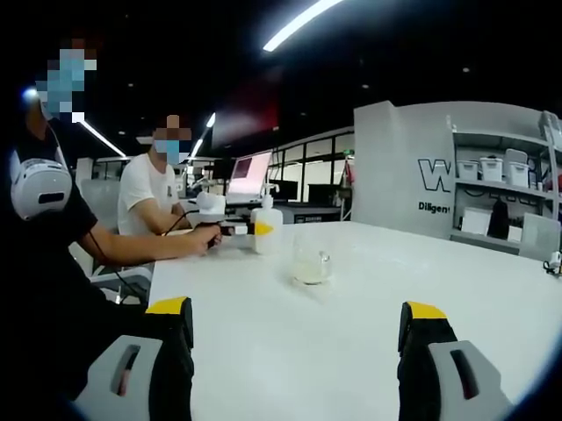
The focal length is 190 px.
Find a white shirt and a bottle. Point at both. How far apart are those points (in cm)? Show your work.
White shirt: pixel (143, 183), depth ≈ 58.2 cm
Bottle: pixel (268, 218), depth ≈ 48.3 cm
Offset in the image plane ≈ 57.3 cm
Depth offset = 58.2 - 48.3 = 9.9 cm
Distance = sqrt(offset in the image plane^2 + depth offset^2) = sqrt(57.3^2 + 9.9^2) = 58.1 cm
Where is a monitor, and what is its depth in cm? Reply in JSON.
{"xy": [250, 168], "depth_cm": 88.9}
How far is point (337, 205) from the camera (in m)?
2.906
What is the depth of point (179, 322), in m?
0.069
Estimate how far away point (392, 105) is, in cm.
221.6
